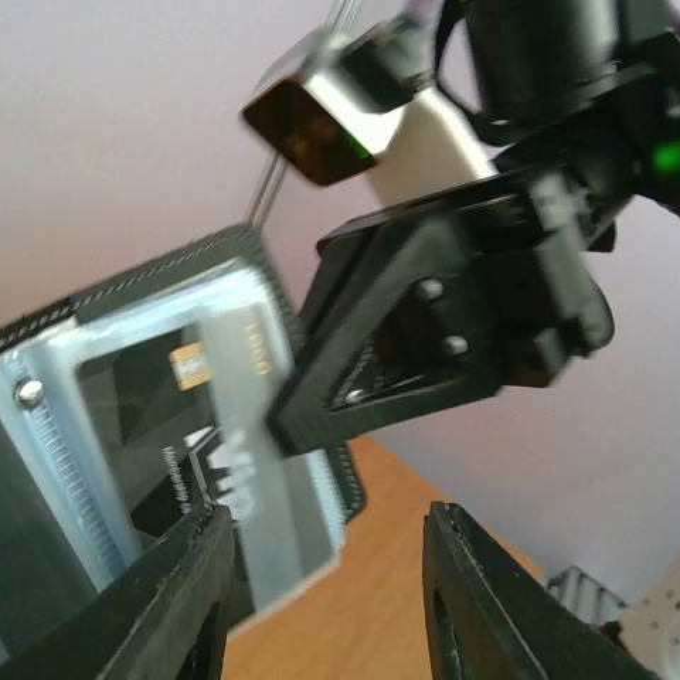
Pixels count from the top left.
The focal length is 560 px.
[INFO] the pale grey-blue plastic card @ (261, 500) left or right of hand: left
[INFO] forward gripper travel left to the pale grey-blue plastic card @ (261, 500) (meters): 0.047
